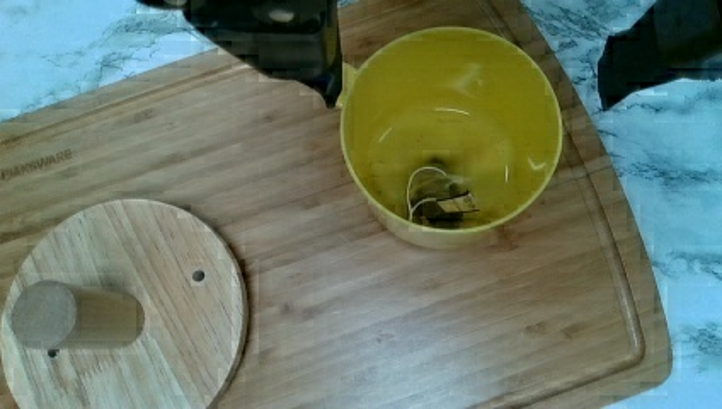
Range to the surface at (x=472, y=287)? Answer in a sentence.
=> As far as I can tell, the surface at (x=472, y=287) is 31.4 cm from the camera.
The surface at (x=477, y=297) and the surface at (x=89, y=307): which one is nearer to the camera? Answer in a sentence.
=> In the comparison between the surface at (x=477, y=297) and the surface at (x=89, y=307), the closer to the camera is the surface at (x=89, y=307).
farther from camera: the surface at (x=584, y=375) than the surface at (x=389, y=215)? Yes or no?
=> Yes.
